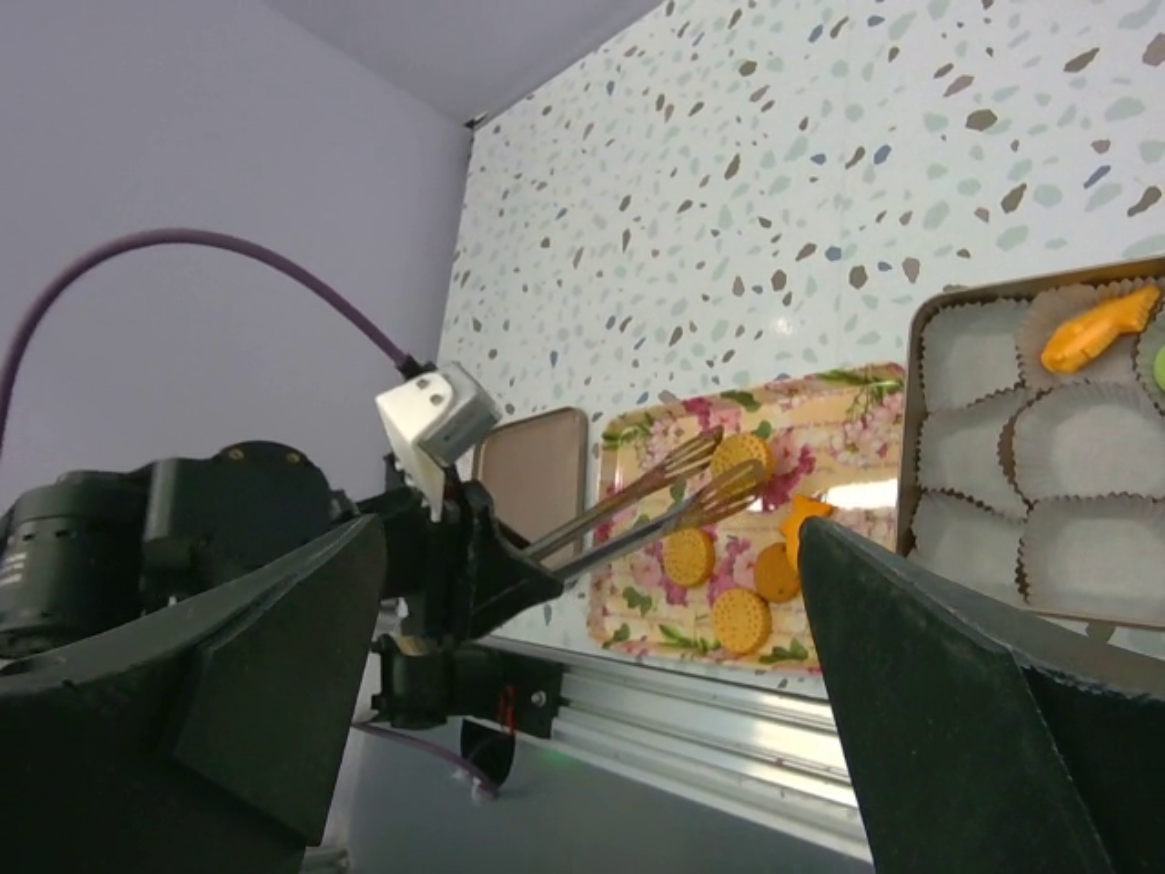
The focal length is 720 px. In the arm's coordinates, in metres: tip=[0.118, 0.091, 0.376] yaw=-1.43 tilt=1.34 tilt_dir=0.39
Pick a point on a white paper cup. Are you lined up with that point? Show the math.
White paper cup: at (1089, 437)
Where the gripper would land, going straight down: (1084, 640)
Error right in the picture ≈ 0.029 m
Error up in the picture ≈ 0.104 m
Picture right, in the arm's axes = (cos(yaw), sin(yaw)) = (cos(-1.43), sin(-1.43)) = (0.140, -0.990)
Picture up, in the arm's axes = (-sin(yaw), cos(yaw)) = (0.990, 0.140)
Move = error right × picture right + error up × picture up = 0.029 × (0.140, -0.990) + 0.104 × (0.990, 0.140) = (0.107, -0.014) m
Target = tip + move = (0.118, 0.091) + (0.107, -0.014) = (0.225, 0.077) m
Length of the move = √(0.107² + (-0.014)²) = 0.108 m
Lined up (within 0.02 m)? 0.108 ≥ 0.02, so no
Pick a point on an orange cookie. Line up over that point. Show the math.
Orange cookie: at (741, 619)
Where the gripper would land, going straight down: (1084, 640)
Error right in the picture ≈ -0.212 m
Error up in the picture ≈ 0.028 m
Picture right, in the arm's axes = (cos(yaw), sin(yaw)) = (cos(-1.43), sin(-1.43)) = (0.140, -0.990)
Picture up, in the arm's axes = (-sin(yaw), cos(yaw)) = (0.990, 0.140)
Move = error right × picture right + error up × picture up = -0.212 × (0.140, -0.990) + 0.028 × (0.990, 0.140) = (-0.002, 0.214) m
Target = tip + move = (0.118, 0.091) + (-0.002, 0.214) = (0.116, 0.305) m
Length of the move = √((-0.002)² + 0.214²) = 0.214 m
Lined up before moving (within 0.02 m)? 0.214 ≥ 0.02, so no
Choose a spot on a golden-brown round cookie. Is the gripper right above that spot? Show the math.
Golden-brown round cookie: at (774, 578)
Where the gripper would land, going straight down: (1084, 640)
Error right in the picture ≈ -0.183 m
Error up in the picture ≈ 0.055 m
Picture right, in the arm's axes = (cos(yaw), sin(yaw)) = (cos(-1.43), sin(-1.43)) = (0.140, -0.990)
Picture up, in the arm's axes = (-sin(yaw), cos(yaw)) = (0.990, 0.140)
Move = error right × picture right + error up × picture up = -0.183 × (0.140, -0.990) + 0.055 × (0.990, 0.140) = (0.029, 0.189) m
Target = tip + move = (0.118, 0.091) + (0.029, 0.189) = (0.147, 0.280) m
Length of the move = √(0.029² + 0.189²) = 0.191 m
Lined up (within 0.02 m)? 0.191 ≥ 0.02, so no
